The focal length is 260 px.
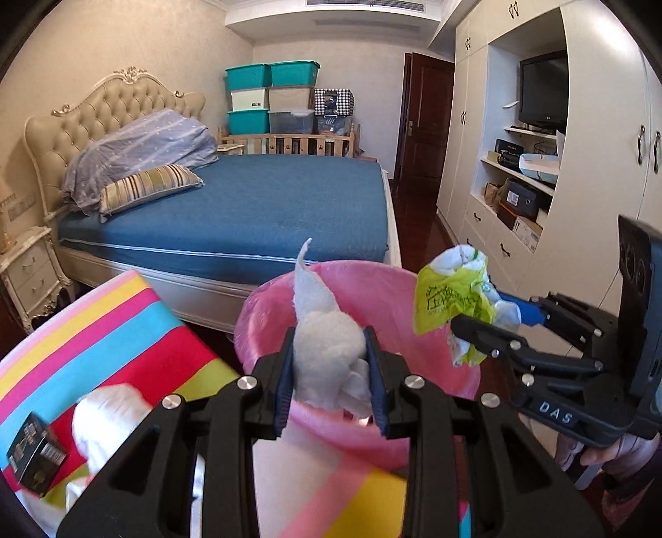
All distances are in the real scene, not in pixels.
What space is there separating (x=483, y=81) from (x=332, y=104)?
1778mm

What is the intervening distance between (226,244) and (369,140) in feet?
11.332

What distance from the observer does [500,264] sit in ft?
3.943

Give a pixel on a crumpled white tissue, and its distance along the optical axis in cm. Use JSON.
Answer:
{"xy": [326, 347], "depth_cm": 10.1}

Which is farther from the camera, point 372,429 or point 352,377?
point 372,429

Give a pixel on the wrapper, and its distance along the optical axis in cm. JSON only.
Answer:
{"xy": [450, 298], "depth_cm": 15.4}

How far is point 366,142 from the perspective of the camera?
3496mm

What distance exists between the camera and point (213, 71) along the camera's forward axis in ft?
7.192

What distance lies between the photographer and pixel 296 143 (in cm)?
282.8

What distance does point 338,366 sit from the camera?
3.80 inches

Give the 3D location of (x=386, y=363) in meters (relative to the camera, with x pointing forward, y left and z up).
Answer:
(0.089, -0.021, -0.034)

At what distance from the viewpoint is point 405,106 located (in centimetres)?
293.9

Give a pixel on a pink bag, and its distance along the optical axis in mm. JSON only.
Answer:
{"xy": [384, 290], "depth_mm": 345}

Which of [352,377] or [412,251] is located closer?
[352,377]

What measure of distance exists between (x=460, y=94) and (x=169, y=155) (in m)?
2.540

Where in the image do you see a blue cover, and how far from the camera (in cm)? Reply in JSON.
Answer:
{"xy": [269, 207], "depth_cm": 89.4}

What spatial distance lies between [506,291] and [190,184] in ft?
5.591

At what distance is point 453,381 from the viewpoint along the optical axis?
0.236m

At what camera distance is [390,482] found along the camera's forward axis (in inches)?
5.39

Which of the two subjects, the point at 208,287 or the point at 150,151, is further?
the point at 150,151

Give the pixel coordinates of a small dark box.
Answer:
[36,450]

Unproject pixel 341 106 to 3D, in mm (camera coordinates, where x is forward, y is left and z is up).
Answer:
(2520, -119, 1934)
